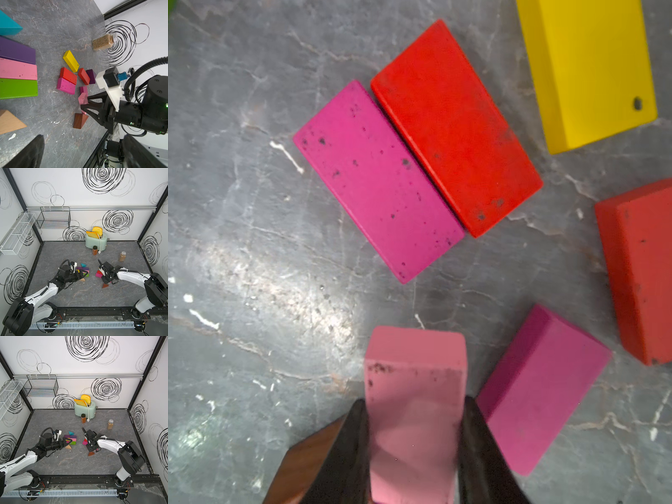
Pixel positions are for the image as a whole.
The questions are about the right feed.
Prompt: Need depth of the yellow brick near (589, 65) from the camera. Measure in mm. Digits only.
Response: 91

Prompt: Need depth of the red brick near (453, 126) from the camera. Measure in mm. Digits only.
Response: 93

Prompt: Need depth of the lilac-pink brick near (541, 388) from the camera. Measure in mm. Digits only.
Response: 111

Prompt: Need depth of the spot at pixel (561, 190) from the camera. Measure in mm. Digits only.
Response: 112

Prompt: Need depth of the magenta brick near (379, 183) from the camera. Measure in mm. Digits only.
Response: 95

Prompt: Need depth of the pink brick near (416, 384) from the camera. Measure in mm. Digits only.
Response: 80

